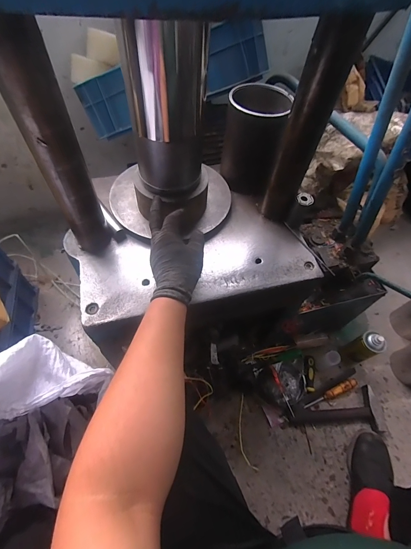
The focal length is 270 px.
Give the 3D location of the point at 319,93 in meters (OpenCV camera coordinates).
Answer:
(0.168, -0.267, 0.400)

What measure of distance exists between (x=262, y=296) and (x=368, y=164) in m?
0.381

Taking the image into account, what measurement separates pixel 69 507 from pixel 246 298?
0.572 meters

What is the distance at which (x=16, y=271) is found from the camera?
0.822 meters

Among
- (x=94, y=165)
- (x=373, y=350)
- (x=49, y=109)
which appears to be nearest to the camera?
(x=49, y=109)

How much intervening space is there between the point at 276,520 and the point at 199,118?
89.8cm

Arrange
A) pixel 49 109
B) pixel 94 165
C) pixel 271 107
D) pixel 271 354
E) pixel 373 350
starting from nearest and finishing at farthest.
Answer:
pixel 49 109, pixel 271 107, pixel 373 350, pixel 271 354, pixel 94 165

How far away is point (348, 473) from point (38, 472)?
0.746m

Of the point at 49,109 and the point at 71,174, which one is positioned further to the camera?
the point at 71,174

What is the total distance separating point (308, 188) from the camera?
28.57 inches

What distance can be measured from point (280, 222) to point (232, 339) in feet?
1.255

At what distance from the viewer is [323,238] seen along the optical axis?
69.7 centimetres

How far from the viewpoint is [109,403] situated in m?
0.302

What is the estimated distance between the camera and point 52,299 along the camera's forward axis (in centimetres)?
93.1

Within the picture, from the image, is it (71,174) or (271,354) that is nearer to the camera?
(71,174)

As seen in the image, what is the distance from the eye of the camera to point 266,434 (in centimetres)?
76.1

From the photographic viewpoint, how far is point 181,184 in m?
0.508

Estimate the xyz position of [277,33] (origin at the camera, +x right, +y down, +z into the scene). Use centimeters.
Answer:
(22.6, -75.2, 84.6)

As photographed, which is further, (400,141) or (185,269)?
(400,141)

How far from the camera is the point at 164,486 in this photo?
0.943 feet

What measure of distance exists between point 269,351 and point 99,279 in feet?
1.945

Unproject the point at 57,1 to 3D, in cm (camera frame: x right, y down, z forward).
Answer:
(-11.9, -22.0, 21.7)

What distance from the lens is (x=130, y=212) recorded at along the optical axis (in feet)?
1.863
